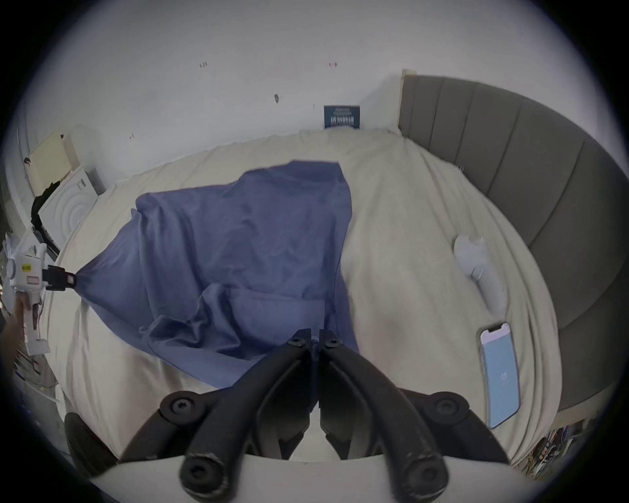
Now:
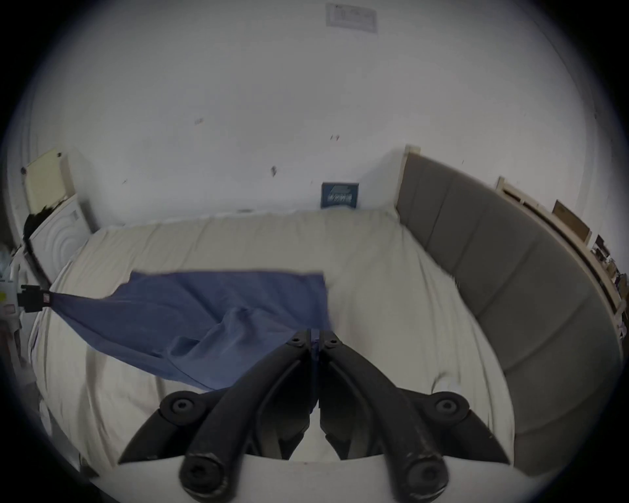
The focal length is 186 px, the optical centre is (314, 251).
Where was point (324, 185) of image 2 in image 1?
[326, 108]
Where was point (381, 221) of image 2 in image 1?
[383, 134]
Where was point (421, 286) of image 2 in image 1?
[424, 168]
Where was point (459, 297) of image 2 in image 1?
[464, 176]
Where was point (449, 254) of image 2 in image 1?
[449, 146]
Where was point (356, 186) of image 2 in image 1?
[357, 108]
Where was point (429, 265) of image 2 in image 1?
[432, 157]
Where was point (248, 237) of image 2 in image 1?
[254, 149]
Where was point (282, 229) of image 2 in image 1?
[287, 140]
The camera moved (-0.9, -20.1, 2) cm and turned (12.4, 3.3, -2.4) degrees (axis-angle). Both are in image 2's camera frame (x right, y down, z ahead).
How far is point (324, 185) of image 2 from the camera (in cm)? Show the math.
Same point in image 1: (326, 108)
Lens distortion: too large to triangulate
Estimated depth ≈ 83.1 cm
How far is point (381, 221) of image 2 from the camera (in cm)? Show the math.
Same point in image 1: (383, 134)
Lens distortion: too large to triangulate
Estimated depth ≈ 72.9 cm
